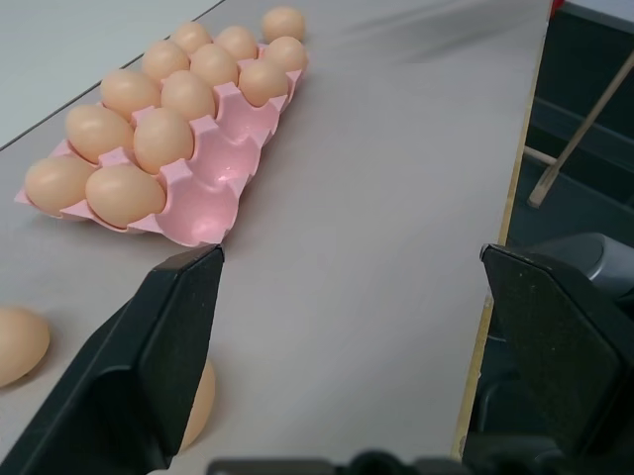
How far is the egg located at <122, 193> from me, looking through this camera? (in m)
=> Depth: 0.223 m.
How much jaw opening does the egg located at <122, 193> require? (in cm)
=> It's about 3.9 cm across.
